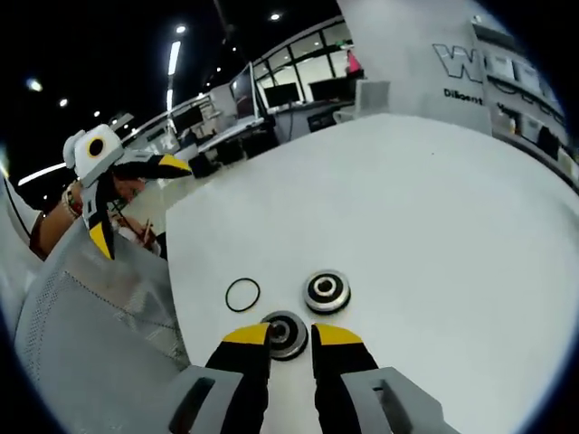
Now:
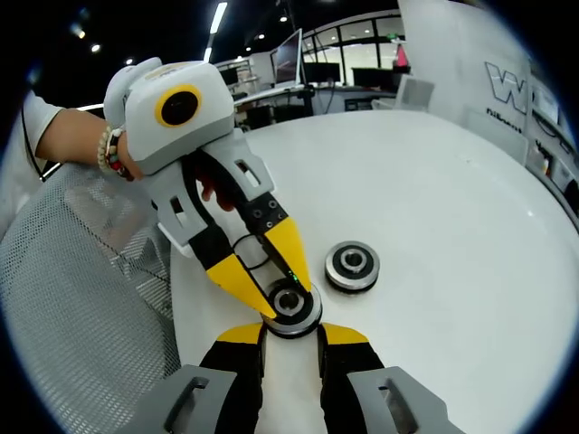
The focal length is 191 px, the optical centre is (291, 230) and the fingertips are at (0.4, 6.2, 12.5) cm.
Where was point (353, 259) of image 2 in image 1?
[325, 286]
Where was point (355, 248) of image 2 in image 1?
[325, 276]
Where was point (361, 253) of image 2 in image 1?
[331, 279]
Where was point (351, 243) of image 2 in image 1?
[321, 272]
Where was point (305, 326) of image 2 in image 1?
[294, 349]
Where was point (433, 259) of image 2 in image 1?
[402, 264]
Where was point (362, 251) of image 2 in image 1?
[331, 277]
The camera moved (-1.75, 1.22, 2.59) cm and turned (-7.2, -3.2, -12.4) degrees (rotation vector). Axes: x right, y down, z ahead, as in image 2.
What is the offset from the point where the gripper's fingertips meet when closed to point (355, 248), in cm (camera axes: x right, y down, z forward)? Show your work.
Same point in image 1: (325, 276)
Lens distortion: small
Without the rotation = (325, 276) rotated by (7.2, 3.2, 12.4) degrees = (327, 259)
Parallax in x = 327 - 355 = -28 px
Pixels from centre = 327 - 291 = 36 px
Depth = (focal length * move right - pixels from centre * move ahead) / parallax = (191 * (-1.75) - 36 * 2.59) / (-28) = (-334.25 - 93.24) / (-28) = -427.49 / (-28) = 15.3 cm
Right of the camera ≈ 5.3 cm
Down from the camera ≈ 1.5 cm
Offset = (right, down, depth) - fingertips = (5.3, 1.5, 15.3) - (0.4, 6.2, 12.5) = (4.9, -4.7, 2.8) cm
Would the fingertips close on that exact spot? no
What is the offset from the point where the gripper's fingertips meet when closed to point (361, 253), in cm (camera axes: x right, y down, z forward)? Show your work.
Same point in image 1: (331, 279)
Lens distortion: too large to triangulate
Depth by eye ≈ 13.4 cm
Right of the camera ≈ 5.1 cm
Down from the camera ≈ 1.7 cm
Offset = (right, down, depth) - fingertips = (5.1, 1.7, 13.4) - (0.4, 6.2, 12.5) = (4.7, -4.5, 0.9) cm
Would the fingertips close on that exact spot? no
